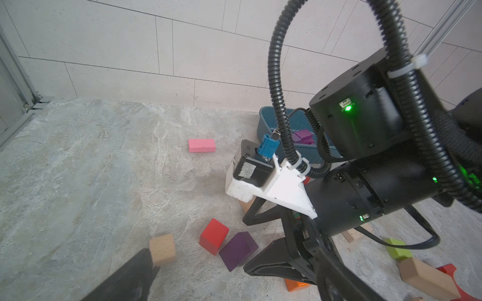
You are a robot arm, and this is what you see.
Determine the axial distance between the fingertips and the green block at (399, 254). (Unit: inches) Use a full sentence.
In the gripper's forward direction, the gap from the tips to the green block at (399, 254) measures 4.8in.
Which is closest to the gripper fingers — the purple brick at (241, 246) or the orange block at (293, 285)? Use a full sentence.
Looking at the purple brick at (241, 246) and the orange block at (293, 285), the one closer to the robot's fingers is the purple brick.
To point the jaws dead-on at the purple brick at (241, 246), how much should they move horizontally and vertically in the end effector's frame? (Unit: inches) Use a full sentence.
To center the purple brick at (241, 246) on the tool axis, the gripper moves 0.3in to the right and 4.9in down.
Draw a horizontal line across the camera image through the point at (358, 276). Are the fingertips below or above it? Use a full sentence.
In the camera image, the fingertips are above the point at (358, 276).
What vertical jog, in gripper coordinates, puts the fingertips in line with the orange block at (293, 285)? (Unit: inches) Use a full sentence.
The gripper's vertical error to the orange block at (293, 285), expressed in its own frame, is 6.2in down.
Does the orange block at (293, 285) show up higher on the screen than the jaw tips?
No.
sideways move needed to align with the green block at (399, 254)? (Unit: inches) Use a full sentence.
Centering the tool tip on the green block at (399, 254) calls for a sideways translation of 11.0in to the right.
